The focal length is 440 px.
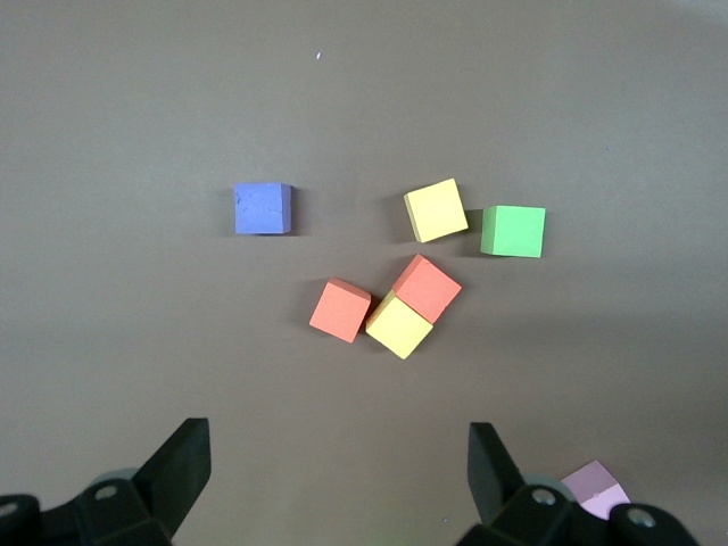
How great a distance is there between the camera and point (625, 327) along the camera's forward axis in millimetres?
621

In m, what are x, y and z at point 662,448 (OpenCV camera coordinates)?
(0.436, 0.253, 0.646)

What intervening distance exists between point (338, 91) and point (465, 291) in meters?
0.32

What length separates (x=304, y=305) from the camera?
0.62m

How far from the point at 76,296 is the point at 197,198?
225 millimetres

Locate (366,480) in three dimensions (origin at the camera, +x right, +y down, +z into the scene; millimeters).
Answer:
(-1, 303, 656)

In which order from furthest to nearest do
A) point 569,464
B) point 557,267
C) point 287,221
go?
1. point 569,464
2. point 557,267
3. point 287,221

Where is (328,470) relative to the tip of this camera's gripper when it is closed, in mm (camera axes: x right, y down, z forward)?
(-48, 224, 489)

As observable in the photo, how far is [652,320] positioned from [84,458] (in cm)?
85.2

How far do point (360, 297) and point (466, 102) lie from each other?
0.960ft

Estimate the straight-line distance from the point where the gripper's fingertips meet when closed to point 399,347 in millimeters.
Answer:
409

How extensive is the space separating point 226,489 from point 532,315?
51.9 centimetres

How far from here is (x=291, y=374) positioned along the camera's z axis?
0.63 metres

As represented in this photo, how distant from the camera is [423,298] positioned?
1.836 ft

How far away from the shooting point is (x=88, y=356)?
0.63 metres

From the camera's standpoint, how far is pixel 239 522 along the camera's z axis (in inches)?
26.20

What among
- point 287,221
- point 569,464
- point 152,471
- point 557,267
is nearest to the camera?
point 152,471

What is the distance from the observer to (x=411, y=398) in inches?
25.12

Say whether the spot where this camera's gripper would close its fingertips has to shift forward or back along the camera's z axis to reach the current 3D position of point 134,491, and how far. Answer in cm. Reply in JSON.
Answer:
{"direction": "back", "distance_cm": 5.3}

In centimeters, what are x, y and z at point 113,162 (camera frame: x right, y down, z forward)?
(-34.4, -15.7, 59.1)

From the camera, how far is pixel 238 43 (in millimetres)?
569

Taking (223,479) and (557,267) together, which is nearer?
(557,267)

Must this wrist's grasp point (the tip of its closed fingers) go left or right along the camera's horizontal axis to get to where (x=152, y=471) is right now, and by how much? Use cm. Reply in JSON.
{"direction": "left", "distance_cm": 4.7}

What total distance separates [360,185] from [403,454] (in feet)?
1.29

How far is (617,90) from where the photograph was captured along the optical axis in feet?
1.89

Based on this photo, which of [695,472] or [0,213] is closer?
[0,213]

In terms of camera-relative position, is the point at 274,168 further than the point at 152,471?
Yes
